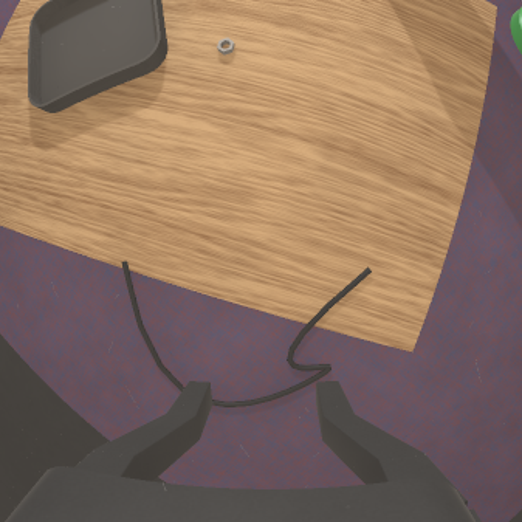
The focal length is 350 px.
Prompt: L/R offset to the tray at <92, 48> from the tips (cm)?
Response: left by 17.1cm

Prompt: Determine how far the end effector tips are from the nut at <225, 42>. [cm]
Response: 27.1cm

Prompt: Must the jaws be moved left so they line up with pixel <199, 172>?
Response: yes

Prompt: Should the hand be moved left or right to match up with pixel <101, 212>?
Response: left

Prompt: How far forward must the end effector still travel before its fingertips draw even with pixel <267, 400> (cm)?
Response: 13.4cm

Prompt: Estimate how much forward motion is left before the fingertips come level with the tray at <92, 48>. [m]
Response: 0.141m

